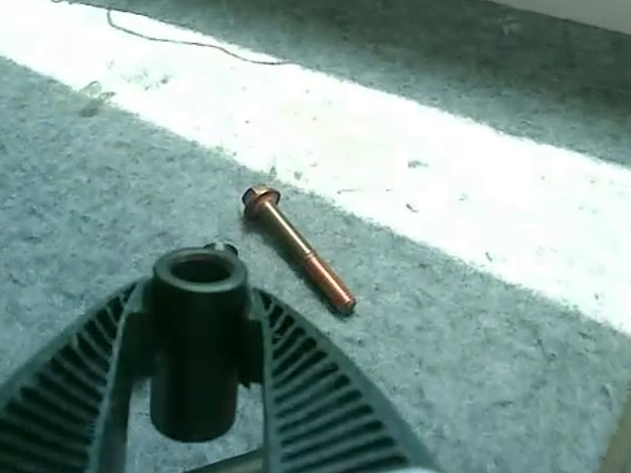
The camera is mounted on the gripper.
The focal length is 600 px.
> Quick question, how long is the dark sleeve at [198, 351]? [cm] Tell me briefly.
I'd guess 3.9 centimeters.
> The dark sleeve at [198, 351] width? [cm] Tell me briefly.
About 1.9 centimeters.
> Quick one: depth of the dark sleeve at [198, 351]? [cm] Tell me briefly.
The camera is 11.4 centimeters from the dark sleeve at [198, 351].
